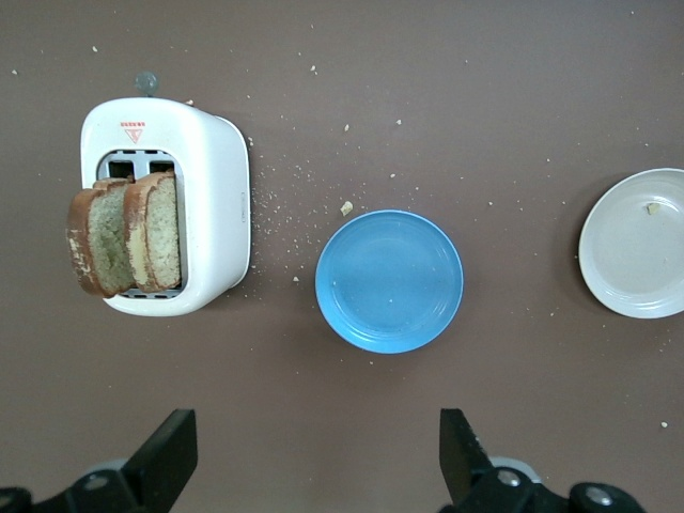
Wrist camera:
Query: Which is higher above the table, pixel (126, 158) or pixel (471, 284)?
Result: pixel (126, 158)
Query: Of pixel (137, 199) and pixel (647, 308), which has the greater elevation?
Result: pixel (137, 199)
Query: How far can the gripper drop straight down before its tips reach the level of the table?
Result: 16.3 inches
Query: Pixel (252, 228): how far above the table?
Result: 0.0 inches
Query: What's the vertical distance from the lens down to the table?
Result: 22.2 inches
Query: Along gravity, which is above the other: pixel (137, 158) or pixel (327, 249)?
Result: pixel (137, 158)
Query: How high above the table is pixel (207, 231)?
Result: 5.9 inches
